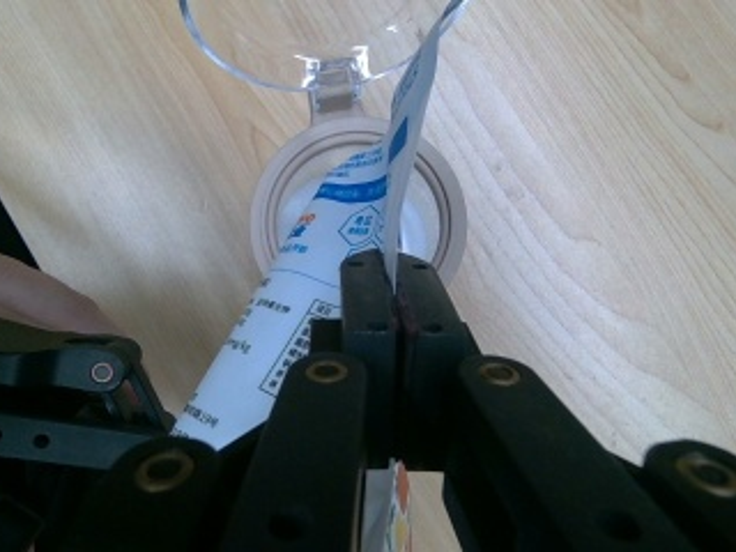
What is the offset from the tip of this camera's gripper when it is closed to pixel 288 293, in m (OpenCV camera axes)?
(-0.022, -0.002, 0.010)

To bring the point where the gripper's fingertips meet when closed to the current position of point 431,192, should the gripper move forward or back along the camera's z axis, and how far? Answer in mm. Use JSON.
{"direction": "forward", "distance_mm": 74}

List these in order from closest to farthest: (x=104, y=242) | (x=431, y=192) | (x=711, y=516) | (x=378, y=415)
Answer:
(x=711, y=516) → (x=378, y=415) → (x=431, y=192) → (x=104, y=242)

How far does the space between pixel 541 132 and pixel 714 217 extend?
0.106 meters

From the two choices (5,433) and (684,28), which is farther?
(684,28)

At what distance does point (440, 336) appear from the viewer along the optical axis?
81mm

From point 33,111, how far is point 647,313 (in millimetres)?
357

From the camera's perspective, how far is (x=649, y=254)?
0.282 meters

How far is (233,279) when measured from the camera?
0.876 feet

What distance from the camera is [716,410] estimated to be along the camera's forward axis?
27.8 cm

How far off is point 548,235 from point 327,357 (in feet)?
0.754

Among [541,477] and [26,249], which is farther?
[26,249]

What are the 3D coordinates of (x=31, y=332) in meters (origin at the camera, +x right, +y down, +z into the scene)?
(-0.084, 0.014, 0.120)

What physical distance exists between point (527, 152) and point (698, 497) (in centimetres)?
24.9

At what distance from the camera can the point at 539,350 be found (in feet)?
0.901

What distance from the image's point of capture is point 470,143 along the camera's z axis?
280 mm

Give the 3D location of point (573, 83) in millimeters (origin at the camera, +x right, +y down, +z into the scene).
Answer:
(115, -108, 286)

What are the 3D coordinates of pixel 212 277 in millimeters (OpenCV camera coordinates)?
(-84, 1, 267)

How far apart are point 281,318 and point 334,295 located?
1.4cm

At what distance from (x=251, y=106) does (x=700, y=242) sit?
0.259m

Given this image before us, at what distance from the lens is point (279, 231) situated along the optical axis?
0.182 m

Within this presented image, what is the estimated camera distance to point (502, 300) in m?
0.275

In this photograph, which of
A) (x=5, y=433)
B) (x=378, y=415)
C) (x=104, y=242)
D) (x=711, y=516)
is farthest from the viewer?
(x=104, y=242)

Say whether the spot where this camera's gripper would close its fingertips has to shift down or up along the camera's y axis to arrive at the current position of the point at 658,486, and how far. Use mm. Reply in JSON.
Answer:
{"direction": "down", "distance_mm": 18}

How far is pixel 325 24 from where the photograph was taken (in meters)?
0.280

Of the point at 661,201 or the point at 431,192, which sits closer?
the point at 431,192

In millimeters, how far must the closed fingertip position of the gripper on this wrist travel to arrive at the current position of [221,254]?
176
